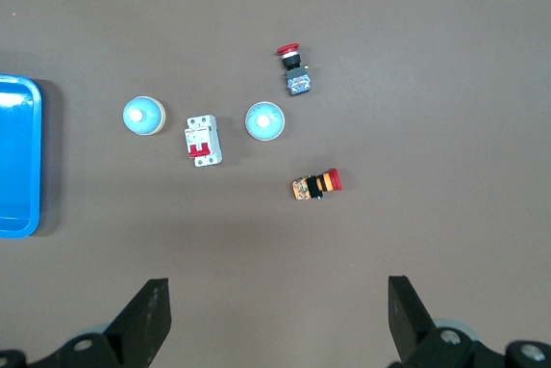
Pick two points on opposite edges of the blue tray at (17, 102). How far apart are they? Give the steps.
Actual size ≈ 25.8 cm
Edge pixels: (17, 76), (17, 237)
Size in pixels = 237 - 76 = 161 px
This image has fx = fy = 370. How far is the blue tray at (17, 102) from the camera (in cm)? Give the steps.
Distance from the camera = focal length · actual size / size in pixels = 370 · 25.8 / 161 = 59.3 cm
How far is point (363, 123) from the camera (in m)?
0.626
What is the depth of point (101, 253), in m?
0.636
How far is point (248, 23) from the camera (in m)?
0.612
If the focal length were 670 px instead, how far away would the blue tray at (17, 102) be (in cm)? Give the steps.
Distance from the camera = focal length · actual size / size in pixels = 670 · 25.8 / 161 = 107.4 cm
